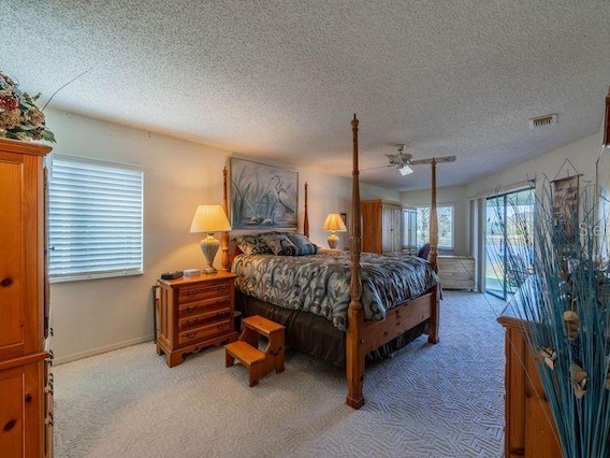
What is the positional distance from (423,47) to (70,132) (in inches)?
120

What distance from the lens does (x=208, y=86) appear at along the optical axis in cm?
202

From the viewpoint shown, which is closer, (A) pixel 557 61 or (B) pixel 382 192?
(A) pixel 557 61

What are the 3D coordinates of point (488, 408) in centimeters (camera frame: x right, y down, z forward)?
(133, 129, 186)

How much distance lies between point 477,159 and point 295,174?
2.80m

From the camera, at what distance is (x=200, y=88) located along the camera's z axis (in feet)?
6.73

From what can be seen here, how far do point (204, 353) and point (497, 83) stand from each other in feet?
11.4

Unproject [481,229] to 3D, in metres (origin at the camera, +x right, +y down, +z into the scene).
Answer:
(3.57, 0.01, 5.18)

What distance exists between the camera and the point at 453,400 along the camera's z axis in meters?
1.95

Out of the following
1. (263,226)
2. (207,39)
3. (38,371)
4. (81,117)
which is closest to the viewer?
(38,371)

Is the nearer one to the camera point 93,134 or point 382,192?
point 93,134

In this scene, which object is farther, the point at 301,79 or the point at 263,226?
the point at 263,226

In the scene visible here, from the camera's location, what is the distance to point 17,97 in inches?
42.3

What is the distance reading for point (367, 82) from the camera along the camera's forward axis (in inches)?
74.6

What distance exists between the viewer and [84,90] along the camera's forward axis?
7.01 ft

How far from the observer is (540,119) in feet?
7.91

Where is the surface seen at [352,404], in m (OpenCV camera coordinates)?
(0.35, 1.27, 1.90)

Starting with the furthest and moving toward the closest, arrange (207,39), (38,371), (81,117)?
(81,117)
(207,39)
(38,371)

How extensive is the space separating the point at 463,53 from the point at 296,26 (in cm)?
101

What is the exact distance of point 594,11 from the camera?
1.22 m

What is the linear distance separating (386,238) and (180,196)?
3928 millimetres

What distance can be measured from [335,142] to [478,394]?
284 centimetres

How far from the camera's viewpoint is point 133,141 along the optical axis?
2913 millimetres
